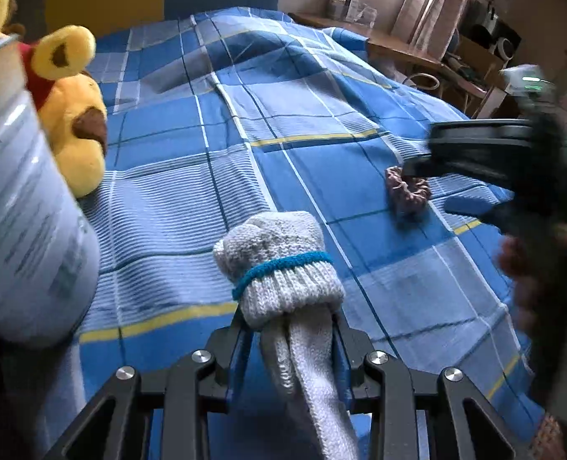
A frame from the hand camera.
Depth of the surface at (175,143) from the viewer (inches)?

9.3

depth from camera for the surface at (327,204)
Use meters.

0.220

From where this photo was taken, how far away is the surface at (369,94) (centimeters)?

36.5

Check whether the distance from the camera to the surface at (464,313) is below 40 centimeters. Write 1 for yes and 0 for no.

1

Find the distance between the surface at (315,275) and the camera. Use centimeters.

9.7

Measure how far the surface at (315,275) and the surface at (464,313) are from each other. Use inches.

6.7

